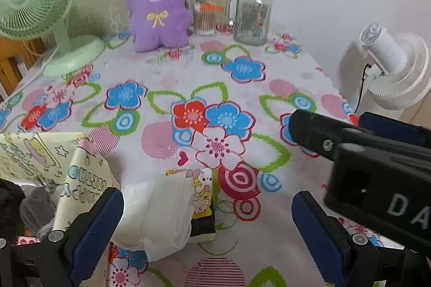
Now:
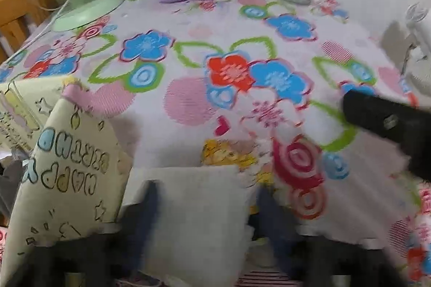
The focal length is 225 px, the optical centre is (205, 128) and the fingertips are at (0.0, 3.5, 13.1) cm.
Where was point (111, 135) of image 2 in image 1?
[107, 168]
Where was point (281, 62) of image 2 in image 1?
[231, 104]
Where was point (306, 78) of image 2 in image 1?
[251, 115]
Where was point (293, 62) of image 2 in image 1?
[241, 103]
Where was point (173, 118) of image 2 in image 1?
[148, 154]
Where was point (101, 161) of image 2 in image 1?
[102, 185]
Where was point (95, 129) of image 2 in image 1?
[98, 165]
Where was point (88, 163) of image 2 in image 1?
[95, 186]
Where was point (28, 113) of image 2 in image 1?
[49, 155]
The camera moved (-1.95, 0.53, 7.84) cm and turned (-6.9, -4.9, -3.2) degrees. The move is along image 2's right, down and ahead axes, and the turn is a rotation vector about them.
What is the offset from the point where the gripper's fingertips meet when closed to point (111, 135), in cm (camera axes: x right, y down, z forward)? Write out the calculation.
Match in image 1: (107, 168)
Lens distortion: too large to triangulate
Depth ≈ 13.6 cm
Right of the camera ≈ -6.1 cm
Down from the camera ≈ 0.5 cm
Offset = (right, down, depth) - fingertips = (-6.1, 0.5, 13.6) - (0.0, 3.5, 13.1) = (-6.1, -3.0, 0.5) cm
Would the fingertips close on that exact spot? no
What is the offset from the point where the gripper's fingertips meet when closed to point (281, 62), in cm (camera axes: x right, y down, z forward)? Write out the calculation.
Match in image 1: (231, 104)
Lens distortion: too large to triangulate
Depth ≈ 25.2 cm
Right of the camera ≈ 9.1 cm
Down from the camera ≈ -7.9 cm
Offset = (right, down, depth) - fingertips = (9.1, -7.9, 25.2) - (0.0, 3.5, 13.1) = (9.1, -11.4, 12.1) cm
Would the fingertips close on that exact spot? no
